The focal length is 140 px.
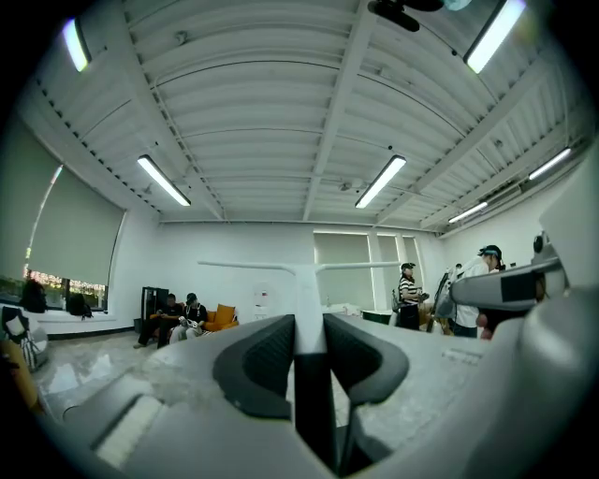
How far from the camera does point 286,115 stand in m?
1.150

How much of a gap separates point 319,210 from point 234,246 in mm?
2040

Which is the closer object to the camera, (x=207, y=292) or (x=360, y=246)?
(x=207, y=292)

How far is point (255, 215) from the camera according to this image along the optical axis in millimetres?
2983

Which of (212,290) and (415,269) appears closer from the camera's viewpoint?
(212,290)

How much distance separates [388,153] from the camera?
1.558 metres

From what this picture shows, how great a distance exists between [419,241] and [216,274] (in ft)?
18.027

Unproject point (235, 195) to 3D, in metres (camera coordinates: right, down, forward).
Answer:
(-1.264, -0.906, 2.407)

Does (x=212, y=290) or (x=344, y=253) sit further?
(x=344, y=253)

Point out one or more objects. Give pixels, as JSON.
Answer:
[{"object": "squeegee", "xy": [306, 280]}]

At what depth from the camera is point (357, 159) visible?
171.6cm

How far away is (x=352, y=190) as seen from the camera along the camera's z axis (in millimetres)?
2394

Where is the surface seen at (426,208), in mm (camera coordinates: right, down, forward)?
(3010, -871, 2763)

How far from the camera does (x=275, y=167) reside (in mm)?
1868

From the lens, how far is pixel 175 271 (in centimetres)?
252.6

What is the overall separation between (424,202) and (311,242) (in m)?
2.804

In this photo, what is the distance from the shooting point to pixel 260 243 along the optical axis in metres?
3.022

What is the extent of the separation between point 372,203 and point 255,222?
261.6cm
